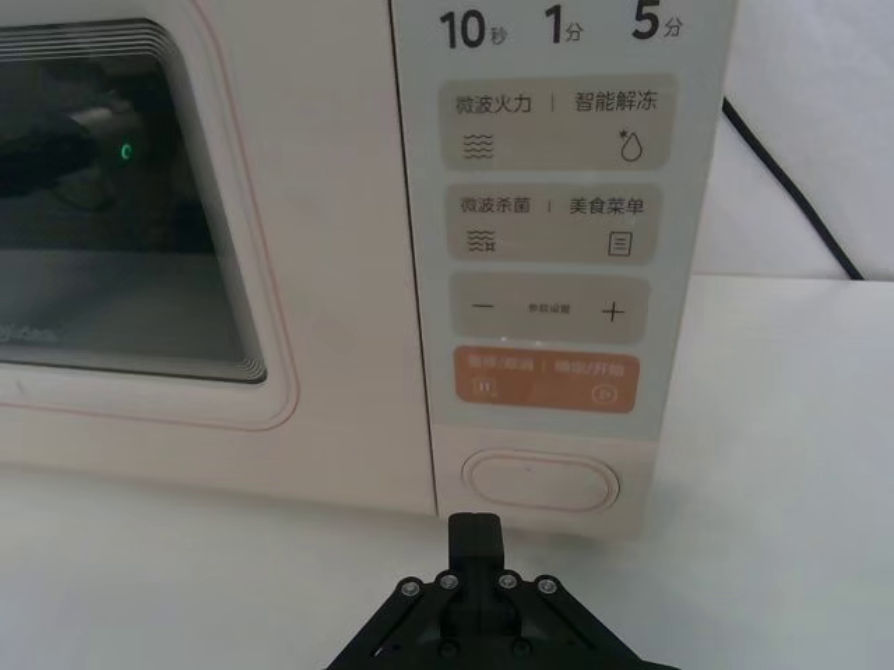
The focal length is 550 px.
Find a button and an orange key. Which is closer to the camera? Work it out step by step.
Button: pixel (545, 482), depth ≈ 20.5 cm
Orange key: pixel (545, 377), depth ≈ 18.1 cm
Depths: 18.1 < 20.5
Answer: orange key
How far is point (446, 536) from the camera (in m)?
0.238
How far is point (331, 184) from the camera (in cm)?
16.3
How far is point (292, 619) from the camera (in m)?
0.209
